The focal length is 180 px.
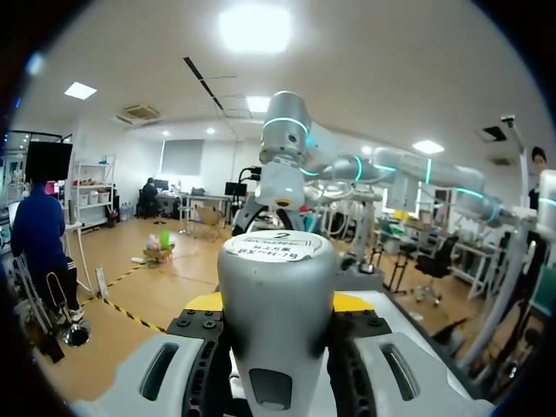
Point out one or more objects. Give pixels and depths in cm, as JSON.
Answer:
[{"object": "probe", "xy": [278, 313], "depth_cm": 6.3}]

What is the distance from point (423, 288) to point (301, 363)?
286.1 cm

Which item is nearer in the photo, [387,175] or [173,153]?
[387,175]

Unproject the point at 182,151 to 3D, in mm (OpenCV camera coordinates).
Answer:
(-2940, -1861, 4578)

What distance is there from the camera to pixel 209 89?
2.231 m

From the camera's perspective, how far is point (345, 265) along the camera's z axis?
7.691 feet

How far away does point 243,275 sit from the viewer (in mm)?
64

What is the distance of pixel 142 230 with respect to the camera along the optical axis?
3191 millimetres

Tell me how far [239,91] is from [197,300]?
3.085m

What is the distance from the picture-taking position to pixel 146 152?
4064 millimetres

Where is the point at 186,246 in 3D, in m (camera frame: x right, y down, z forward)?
(-1.719, 0.555, 2.940)

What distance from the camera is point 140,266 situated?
1854 mm

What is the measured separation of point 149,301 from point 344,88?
343.8cm

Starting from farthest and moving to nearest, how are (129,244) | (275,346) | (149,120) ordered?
1. (149,120)
2. (129,244)
3. (275,346)

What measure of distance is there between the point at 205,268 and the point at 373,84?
3329 mm

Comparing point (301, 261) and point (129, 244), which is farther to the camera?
point (129, 244)

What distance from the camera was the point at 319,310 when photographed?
2.70 inches

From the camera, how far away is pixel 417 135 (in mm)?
2723
